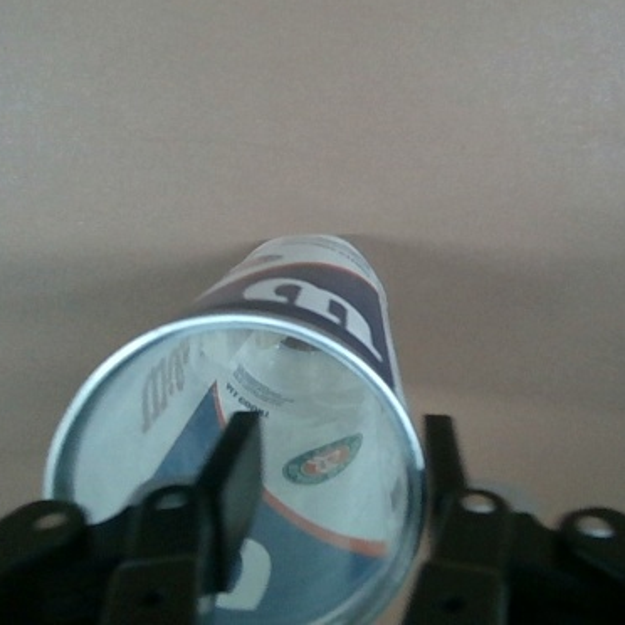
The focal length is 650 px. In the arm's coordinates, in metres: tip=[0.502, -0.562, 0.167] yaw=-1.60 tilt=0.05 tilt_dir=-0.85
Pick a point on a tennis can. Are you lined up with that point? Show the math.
Tennis can: pixel (313, 299)
Where the gripper would land: (348, 363)
Offset right in the image ≈ -0.008 m
Offset up in the image ≈ 0.041 m
Image right, in the arm's axes = (cos(yaw), sin(yaw)) = (cos(-1.60), sin(-1.60)) = (-0.029, -1.000)
Image up, in the arm's axes = (-sin(yaw), cos(yaw)) = (1.000, -0.029)
Move = offset right × image right + offset up × image up = -0.008 × (-0.029, -1.000) + 0.041 × (1.000, -0.029) = (0.041, 0.007) m
Goal = tip + move = (0.502, -0.562) + (0.041, 0.007) = (0.543, -0.555) m
Length of the move = √(0.041² + 0.007²) = 0.042 m
Lined up (within 0.02 m)? 0.042 ≥ 0.02, so no
